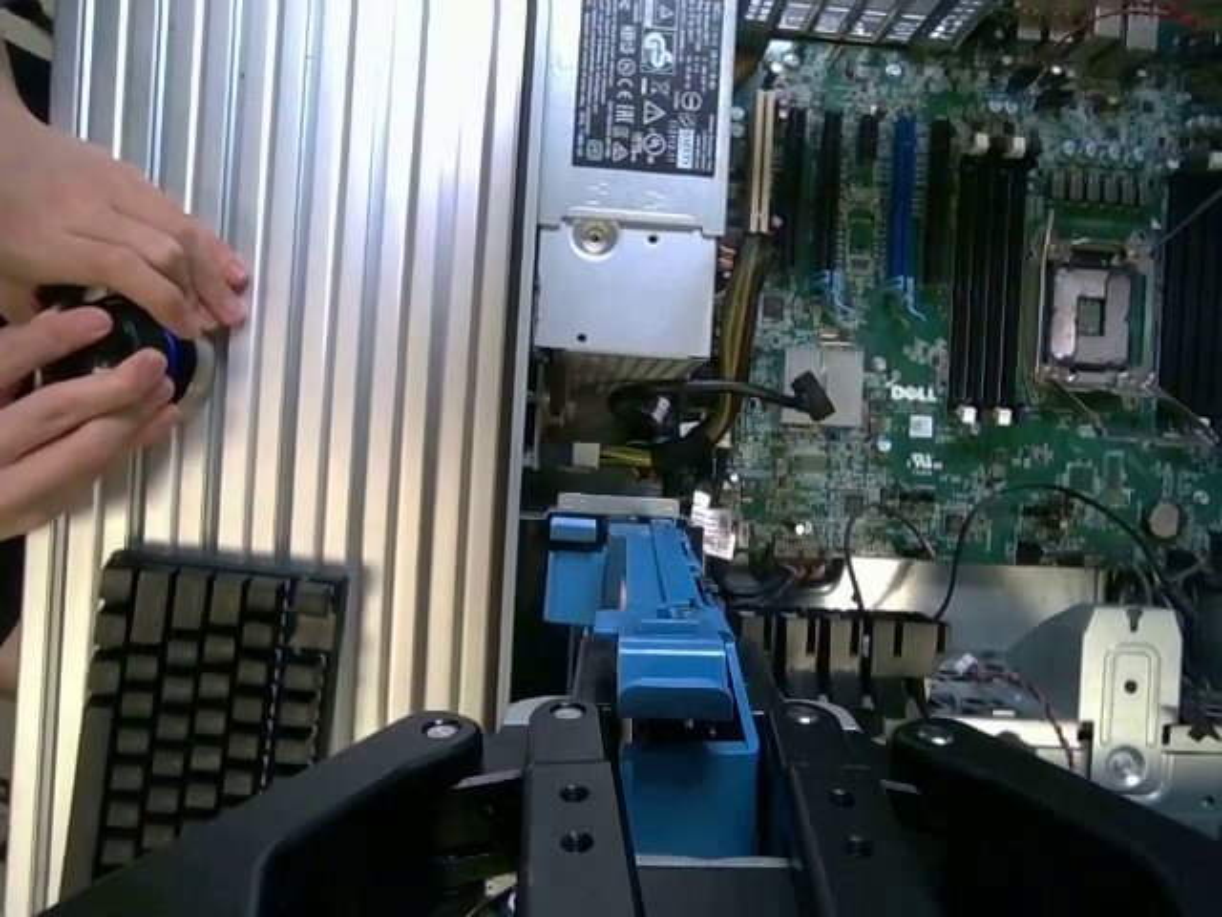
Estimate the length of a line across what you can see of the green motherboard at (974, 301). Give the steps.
Real size ≈ 25.4 cm
Opposite edges: (974, 58), (974, 505)
Size in pixels = 505 - 58 = 447 px
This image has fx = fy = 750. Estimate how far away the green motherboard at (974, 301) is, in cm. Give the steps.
Distance = focal length * real size / size in pixels = 750 * 25.4 / 447 = 42.6 cm
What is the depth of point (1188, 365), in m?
0.43
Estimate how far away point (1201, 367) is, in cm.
42.6
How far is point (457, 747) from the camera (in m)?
0.10
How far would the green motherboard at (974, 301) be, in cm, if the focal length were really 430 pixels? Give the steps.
Distance = focal length * real size / size in pixels = 430 * 25.4 / 447 = 24.4 cm
